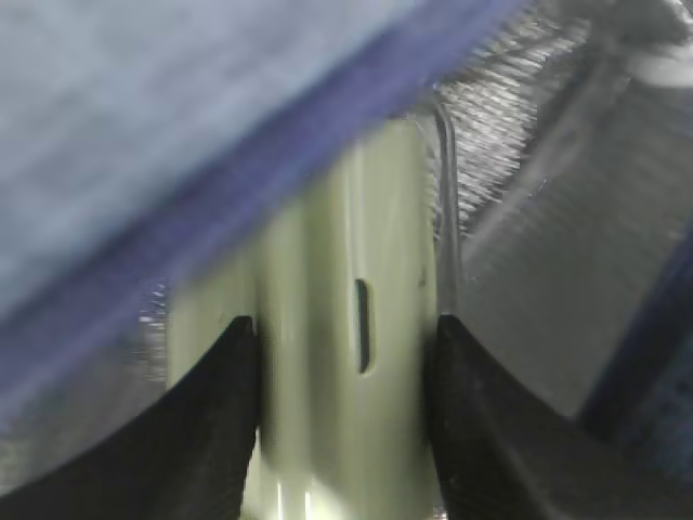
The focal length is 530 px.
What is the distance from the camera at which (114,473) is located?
6.4cm

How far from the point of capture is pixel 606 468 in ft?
0.213

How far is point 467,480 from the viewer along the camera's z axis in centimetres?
8.6

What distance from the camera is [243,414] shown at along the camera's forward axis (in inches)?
3.75

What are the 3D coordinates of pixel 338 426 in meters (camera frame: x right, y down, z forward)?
(-0.002, 0.033, 0.095)

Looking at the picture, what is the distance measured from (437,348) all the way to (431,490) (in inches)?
1.12

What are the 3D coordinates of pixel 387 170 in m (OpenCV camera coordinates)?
(0.007, -0.013, 0.098)

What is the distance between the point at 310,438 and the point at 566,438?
0.047 meters

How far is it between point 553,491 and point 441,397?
42 millimetres

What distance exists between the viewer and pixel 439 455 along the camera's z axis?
0.345 ft

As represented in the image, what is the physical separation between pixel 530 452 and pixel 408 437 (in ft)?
0.113

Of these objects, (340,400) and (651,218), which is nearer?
(340,400)

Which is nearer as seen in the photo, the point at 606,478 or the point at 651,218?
the point at 606,478

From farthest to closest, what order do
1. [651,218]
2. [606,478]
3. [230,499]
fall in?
1. [651,218]
2. [230,499]
3. [606,478]

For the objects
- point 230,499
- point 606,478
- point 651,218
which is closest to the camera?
point 606,478

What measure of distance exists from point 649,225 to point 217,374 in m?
0.182

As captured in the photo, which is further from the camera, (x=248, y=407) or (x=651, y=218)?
(x=651, y=218)

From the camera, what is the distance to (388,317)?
97mm

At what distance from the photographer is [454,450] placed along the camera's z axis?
0.094 meters

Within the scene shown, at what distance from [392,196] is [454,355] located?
0.102 ft

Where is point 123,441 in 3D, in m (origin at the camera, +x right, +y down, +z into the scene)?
(-0.030, 0.027, 0.072)

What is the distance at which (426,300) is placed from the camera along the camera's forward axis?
105mm

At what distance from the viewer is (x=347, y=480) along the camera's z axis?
3.74 inches
